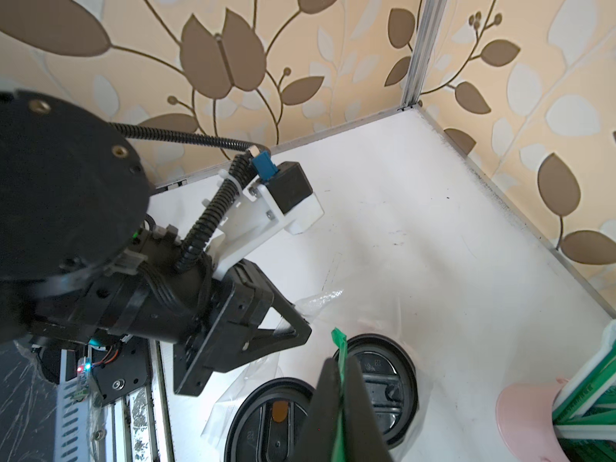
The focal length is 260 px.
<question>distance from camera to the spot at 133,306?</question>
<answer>~16.1 cm</answer>
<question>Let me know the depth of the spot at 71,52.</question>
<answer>~44.3 cm</answer>
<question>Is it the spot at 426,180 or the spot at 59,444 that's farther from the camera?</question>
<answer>The spot at 426,180</answer>
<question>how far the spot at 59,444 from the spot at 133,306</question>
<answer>~38.9 cm</answer>
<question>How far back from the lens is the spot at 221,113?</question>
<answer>~59.0 cm</answer>
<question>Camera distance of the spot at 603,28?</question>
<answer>~31.7 cm</answer>
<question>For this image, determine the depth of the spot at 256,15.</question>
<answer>~47.2 cm</answer>
